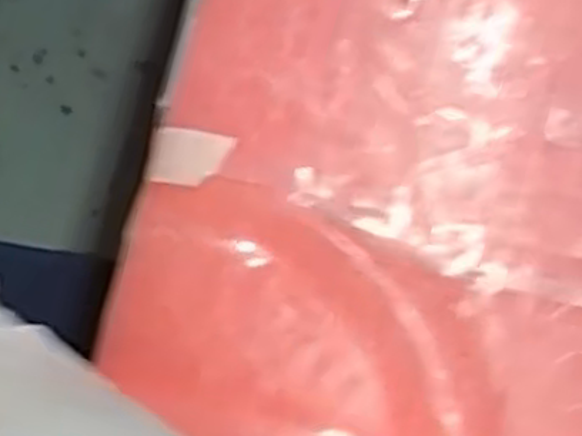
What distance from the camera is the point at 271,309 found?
29.7 centimetres

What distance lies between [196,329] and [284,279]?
3.0 centimetres

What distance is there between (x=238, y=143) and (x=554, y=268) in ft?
0.339

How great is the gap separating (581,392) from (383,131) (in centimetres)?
9.9

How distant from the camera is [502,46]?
0.338m

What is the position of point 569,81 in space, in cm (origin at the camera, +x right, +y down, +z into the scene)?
(9.0, -4.4, 33.5)

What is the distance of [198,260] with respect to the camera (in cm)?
30.3

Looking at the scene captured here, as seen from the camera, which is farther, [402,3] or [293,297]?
[402,3]

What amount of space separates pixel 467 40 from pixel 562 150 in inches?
1.88

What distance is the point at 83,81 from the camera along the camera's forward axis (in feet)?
3.774

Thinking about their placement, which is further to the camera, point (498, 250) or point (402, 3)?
point (402, 3)

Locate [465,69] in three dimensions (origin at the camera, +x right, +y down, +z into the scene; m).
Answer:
(0.056, -0.048, 0.334)

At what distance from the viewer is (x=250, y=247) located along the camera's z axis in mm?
305

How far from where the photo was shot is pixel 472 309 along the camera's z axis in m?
0.302

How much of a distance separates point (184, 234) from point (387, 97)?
0.080 m

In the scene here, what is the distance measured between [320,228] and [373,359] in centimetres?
4.3

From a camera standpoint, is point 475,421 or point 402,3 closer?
point 475,421

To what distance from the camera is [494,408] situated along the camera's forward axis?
290mm

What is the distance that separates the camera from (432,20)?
0.341 metres

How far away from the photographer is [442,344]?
0.296 meters

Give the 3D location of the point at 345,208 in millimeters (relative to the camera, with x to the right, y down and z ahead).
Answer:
(17, -3, 312)
